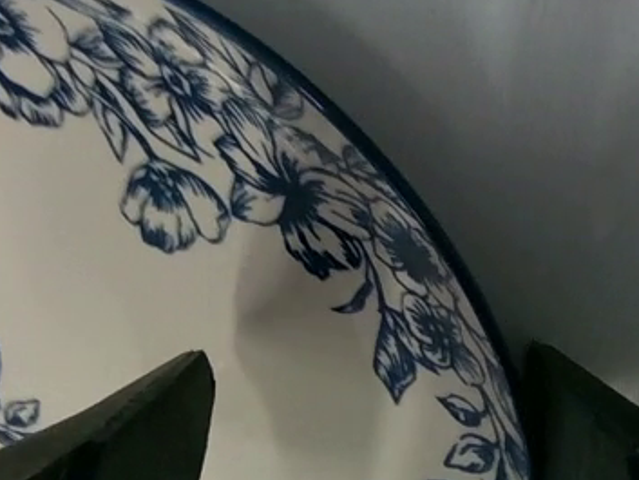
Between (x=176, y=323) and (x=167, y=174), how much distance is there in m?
0.036

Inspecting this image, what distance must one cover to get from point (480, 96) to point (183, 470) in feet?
0.278

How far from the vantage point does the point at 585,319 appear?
13.8 cm

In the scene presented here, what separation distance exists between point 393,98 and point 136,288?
0.073m

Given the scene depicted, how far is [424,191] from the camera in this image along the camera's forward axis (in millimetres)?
140

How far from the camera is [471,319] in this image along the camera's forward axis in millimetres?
128

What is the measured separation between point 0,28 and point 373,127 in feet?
0.244

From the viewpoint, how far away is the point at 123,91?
0.142 metres

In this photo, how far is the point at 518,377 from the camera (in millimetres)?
134

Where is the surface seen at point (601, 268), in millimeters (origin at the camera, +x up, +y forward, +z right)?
(-5, 132, 54)

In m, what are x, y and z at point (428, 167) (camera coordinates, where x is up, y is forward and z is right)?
(0.014, 0.137, 0.021)

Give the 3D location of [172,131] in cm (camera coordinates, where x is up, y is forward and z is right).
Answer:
(2.1, 14.2, -2.8)

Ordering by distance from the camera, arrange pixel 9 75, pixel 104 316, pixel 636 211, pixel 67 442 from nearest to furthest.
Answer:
pixel 67 442
pixel 636 211
pixel 9 75
pixel 104 316

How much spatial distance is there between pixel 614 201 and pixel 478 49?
0.037 metres

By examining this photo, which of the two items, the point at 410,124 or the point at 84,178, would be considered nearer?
the point at 410,124

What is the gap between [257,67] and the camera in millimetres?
127

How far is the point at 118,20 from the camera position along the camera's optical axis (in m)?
0.134

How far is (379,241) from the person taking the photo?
0.133 metres

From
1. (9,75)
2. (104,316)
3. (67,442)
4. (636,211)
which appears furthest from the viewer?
(104,316)

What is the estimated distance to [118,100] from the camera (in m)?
0.144

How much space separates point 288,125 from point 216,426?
8.1 cm

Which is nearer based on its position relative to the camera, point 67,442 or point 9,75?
point 67,442
